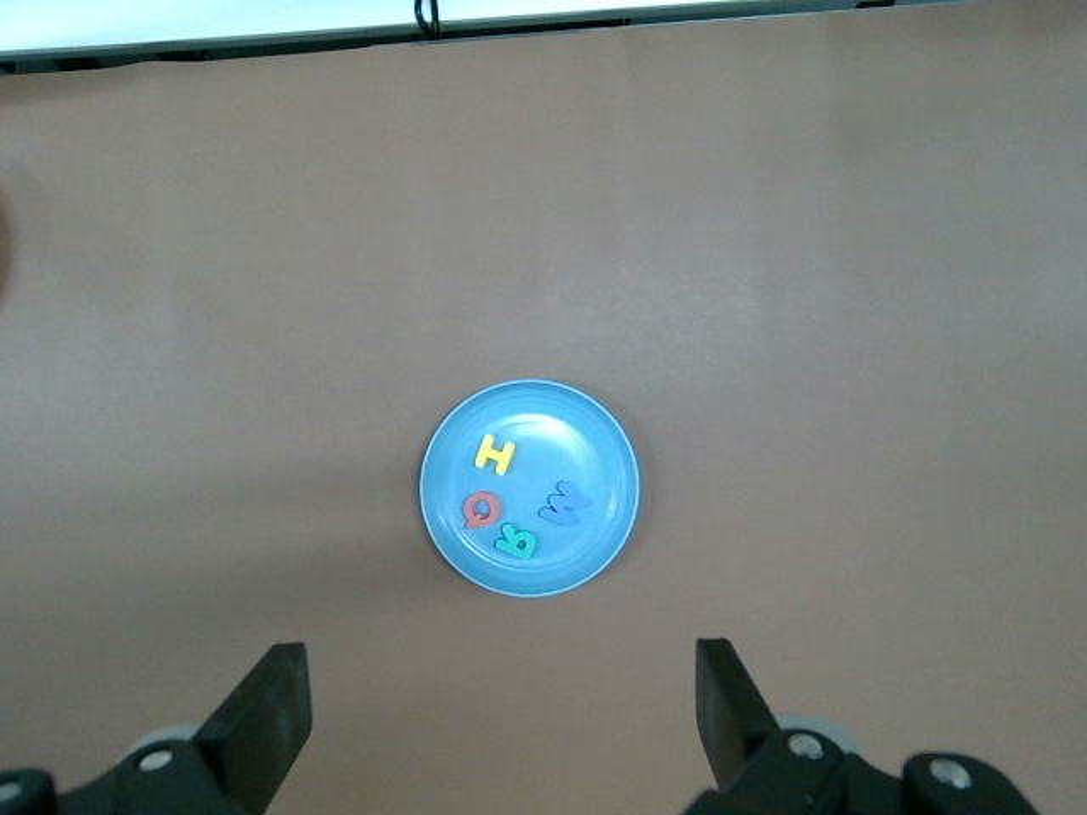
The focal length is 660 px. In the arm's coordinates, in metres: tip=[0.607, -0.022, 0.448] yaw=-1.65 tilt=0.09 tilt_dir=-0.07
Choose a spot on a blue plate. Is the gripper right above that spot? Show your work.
Blue plate: pixel (530, 467)
Going straight down, the gripper lands at: (532, 461)
Gap right in the image ≈ -0.002 m
Gap up in the image ≈ -0.006 m
Image right, in the arm's axes = (cos(yaw), sin(yaw)) = (cos(-1.65), sin(-1.65)) = (-0.079, -0.997)
Image up, in the arm's axes = (-sin(yaw), cos(yaw)) = (0.997, -0.079)
Move = gap right × image right + gap up × image up = -0.002 × (-0.079, -0.997) + (-0.006) × (0.997, -0.079) = (-0.006, 0.002) m
New position = tip + move = (0.607, -0.022) + (-0.006, 0.002) = (0.601, -0.020) m
Distance to move = √((-0.006)² + 0.002²) = 0.006 m
Lined up (within 0.02 m)? 0.006 < 0.02, so yes
